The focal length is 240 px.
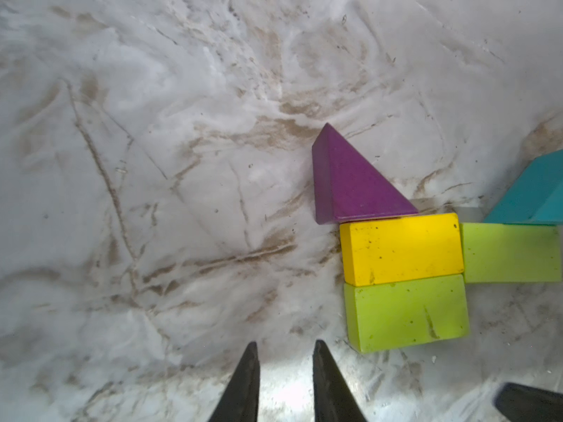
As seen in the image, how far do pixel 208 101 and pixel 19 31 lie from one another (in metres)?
0.095

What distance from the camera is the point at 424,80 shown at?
146 millimetres

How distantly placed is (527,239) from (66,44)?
260 millimetres

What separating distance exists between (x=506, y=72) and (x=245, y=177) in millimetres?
179

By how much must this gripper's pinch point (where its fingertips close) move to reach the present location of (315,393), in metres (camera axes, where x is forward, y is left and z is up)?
(-0.009, -0.010, -0.009)

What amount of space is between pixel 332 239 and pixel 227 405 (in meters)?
0.086

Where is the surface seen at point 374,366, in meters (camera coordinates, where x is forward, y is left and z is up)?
(0.125, -0.051, -0.079)

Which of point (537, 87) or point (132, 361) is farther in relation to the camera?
point (537, 87)

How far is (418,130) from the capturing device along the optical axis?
142 mm

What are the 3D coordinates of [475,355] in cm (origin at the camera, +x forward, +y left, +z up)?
(13.2, -11.2, -7.8)

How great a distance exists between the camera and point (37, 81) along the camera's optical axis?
0.401 ft

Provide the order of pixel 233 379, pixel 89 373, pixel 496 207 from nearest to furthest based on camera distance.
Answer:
pixel 233 379 → pixel 89 373 → pixel 496 207

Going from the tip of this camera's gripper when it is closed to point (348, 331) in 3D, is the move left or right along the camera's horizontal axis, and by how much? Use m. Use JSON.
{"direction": "right", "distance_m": 0.033}

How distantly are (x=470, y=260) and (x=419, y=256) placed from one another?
0.096ft

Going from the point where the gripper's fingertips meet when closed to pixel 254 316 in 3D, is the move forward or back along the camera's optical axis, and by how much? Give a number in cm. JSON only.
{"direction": "forward", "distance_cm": 2.8}

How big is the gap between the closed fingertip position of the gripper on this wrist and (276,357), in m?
0.032

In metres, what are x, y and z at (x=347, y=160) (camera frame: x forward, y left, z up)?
(0.104, -0.029, 0.020)

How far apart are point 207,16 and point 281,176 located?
0.093 m

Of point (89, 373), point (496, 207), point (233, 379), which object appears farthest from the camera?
point (496, 207)

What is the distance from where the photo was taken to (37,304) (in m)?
0.112

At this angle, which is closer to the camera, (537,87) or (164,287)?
(164,287)

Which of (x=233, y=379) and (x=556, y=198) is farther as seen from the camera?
(x=556, y=198)

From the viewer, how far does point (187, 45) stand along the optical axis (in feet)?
0.434

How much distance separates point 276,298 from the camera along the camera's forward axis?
0.124 m

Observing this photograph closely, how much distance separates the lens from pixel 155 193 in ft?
0.403

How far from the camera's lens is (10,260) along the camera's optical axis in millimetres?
113

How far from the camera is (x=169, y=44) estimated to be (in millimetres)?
131
